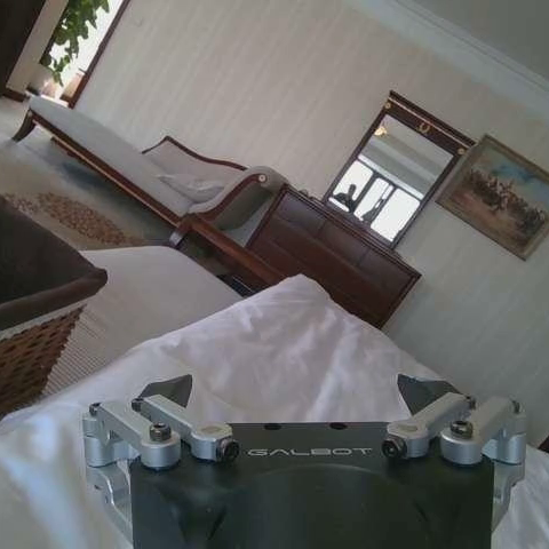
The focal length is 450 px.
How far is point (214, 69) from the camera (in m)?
3.661
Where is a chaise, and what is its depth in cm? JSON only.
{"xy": [172, 180], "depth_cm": 313.4}
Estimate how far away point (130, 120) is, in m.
3.850
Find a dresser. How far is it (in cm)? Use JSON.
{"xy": [301, 237], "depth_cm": 318.2}
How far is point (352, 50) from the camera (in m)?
3.433
